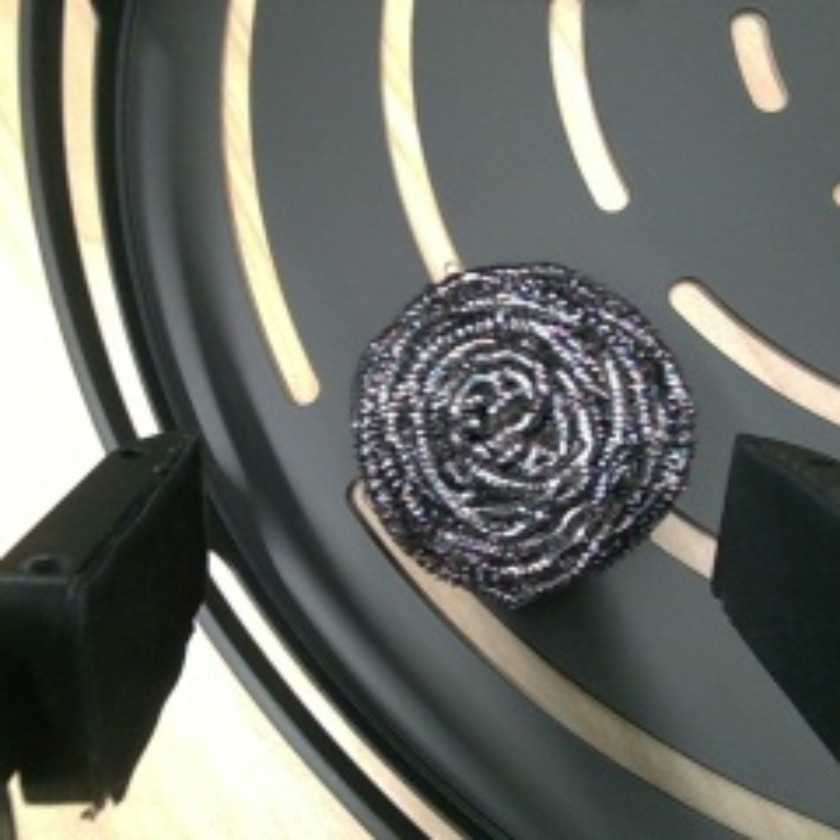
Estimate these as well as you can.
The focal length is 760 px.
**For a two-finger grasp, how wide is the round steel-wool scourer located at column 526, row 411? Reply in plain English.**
For the round steel-wool scourer located at column 526, row 411, the width is 5 cm.

